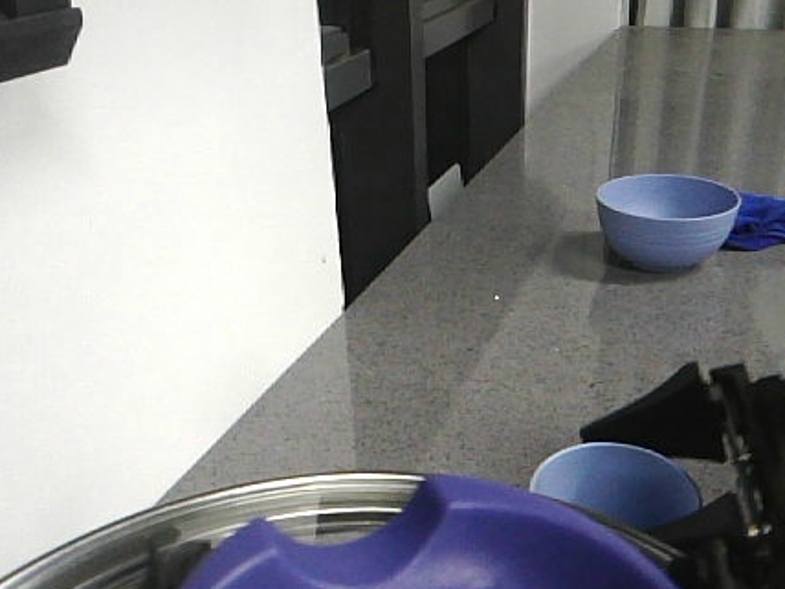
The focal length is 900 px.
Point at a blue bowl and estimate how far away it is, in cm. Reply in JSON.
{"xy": [679, 235], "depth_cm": 89.0}
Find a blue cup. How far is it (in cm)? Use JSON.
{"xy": [626, 483], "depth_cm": 48.8}
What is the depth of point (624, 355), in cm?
78.8
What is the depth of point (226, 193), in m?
0.64
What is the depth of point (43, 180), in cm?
46.5
